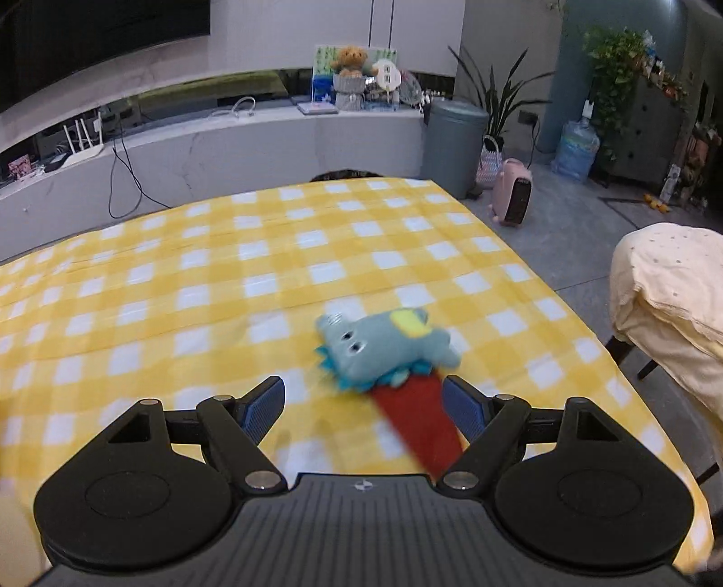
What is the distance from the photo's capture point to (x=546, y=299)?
265 millimetres

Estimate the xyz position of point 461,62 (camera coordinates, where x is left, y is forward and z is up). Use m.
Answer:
(-0.480, 1.278, 1.159)

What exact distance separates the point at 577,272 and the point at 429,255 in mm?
1036

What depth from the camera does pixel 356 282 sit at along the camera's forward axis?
26.5 centimetres

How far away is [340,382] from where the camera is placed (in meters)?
0.194

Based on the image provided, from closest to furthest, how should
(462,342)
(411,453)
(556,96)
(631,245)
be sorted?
(411,453) → (462,342) → (631,245) → (556,96)

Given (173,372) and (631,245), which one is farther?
(631,245)

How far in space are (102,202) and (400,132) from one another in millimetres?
1262

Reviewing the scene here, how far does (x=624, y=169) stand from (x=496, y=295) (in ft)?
8.505

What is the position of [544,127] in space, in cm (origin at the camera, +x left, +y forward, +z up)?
(-117.3, 173.1, 112.8)

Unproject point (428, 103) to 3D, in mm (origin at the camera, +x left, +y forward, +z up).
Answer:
(-272, 1195, 817)

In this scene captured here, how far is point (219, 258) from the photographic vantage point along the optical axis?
10.97 inches

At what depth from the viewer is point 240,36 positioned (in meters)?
0.988

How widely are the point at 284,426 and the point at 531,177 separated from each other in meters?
1.252

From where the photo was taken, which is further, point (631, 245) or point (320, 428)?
point (631, 245)

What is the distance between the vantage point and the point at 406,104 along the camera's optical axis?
133.6cm

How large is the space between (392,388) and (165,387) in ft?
0.468

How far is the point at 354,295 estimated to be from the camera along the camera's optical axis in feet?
0.833

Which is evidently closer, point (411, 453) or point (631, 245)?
point (411, 453)

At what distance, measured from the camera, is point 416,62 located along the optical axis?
1.301 metres

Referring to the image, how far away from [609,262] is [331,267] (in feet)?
4.490

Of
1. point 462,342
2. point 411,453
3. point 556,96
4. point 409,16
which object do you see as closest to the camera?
point 411,453

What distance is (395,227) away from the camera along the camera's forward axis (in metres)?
0.330
